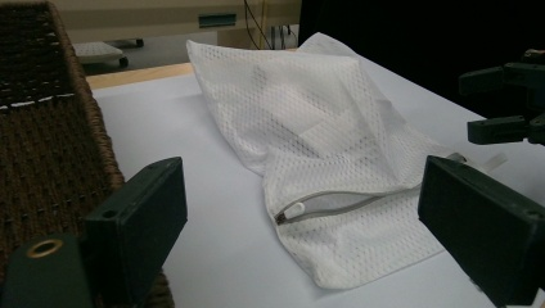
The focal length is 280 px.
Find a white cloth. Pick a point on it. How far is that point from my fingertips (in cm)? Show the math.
Where the fingertips would meet: at (296, 172), depth ≈ 11.4 cm
White cloth: at (312, 127), depth ≈ 32.3 cm
Forward = object depth - fingertip depth = 32.3 - 11.4 = 20.9 cm
Right of the fingertips ≈ 3.7 cm
Down from the fingertips ≈ -3.8 cm
Total distance = √(forward² + right² + down²) = √(20.9² + 3.7² + (-3.8)²) = 21.6 cm
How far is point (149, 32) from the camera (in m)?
1.35
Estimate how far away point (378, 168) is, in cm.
32.7
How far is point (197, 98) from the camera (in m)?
0.41
